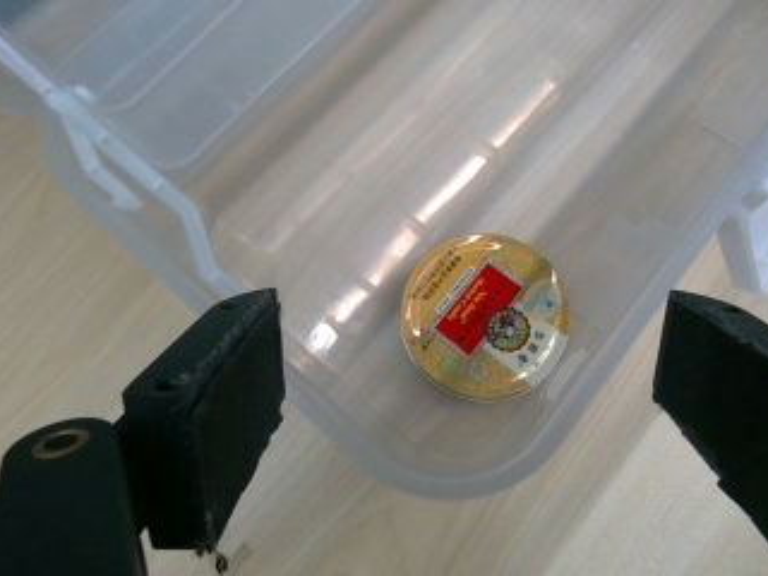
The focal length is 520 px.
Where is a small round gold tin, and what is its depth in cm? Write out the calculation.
Location: (486, 315)
Edges: (402, 316), (567, 316)
Span in pixels = 567 - 402 = 165 px
Real span ≈ 6.8 cm
Distance from the camera = focal length · real span / span in pixels = 520 · 6.8 / 165 = 21.4 cm
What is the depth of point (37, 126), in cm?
28.5
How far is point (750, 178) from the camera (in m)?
0.152
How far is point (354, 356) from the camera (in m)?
0.238
